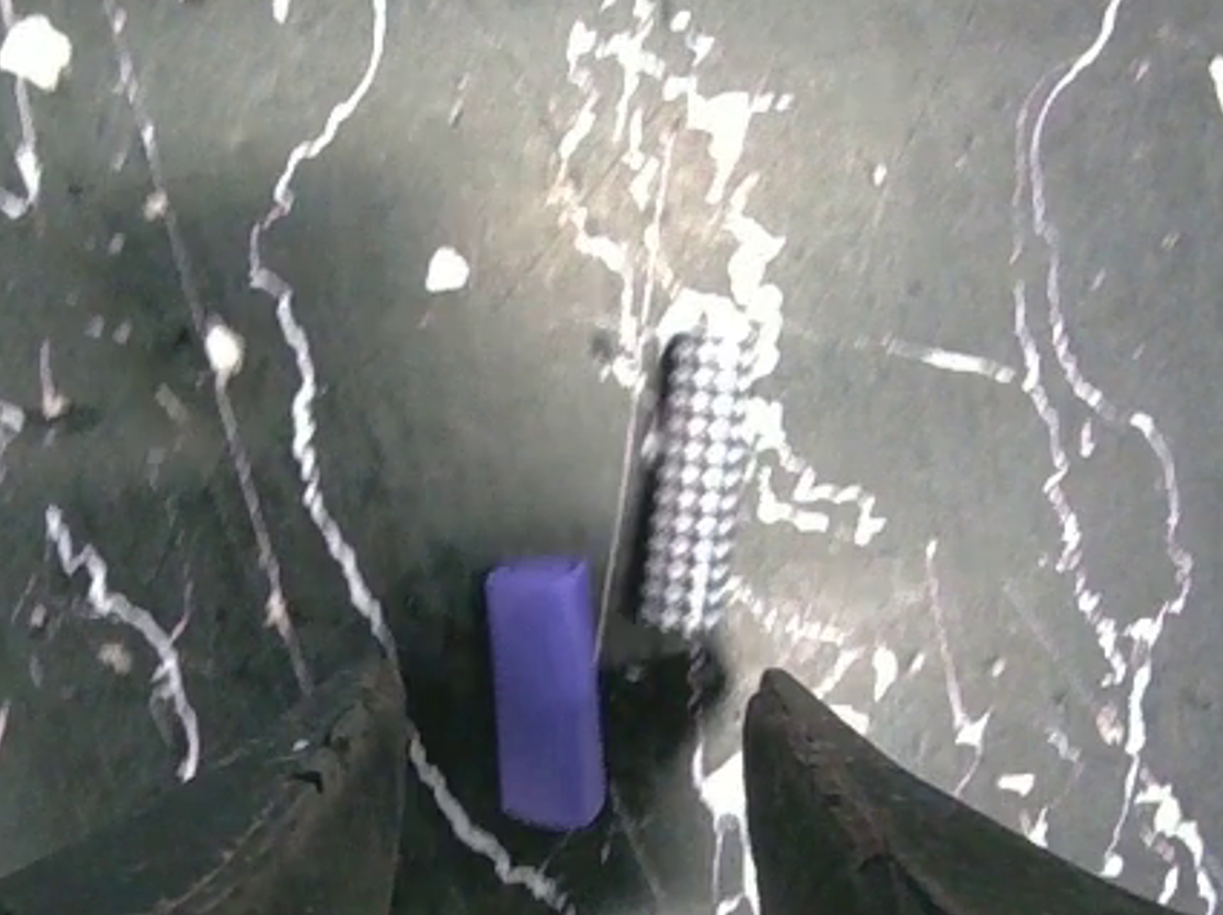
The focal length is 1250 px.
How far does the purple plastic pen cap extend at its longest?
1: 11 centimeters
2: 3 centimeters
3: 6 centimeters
2
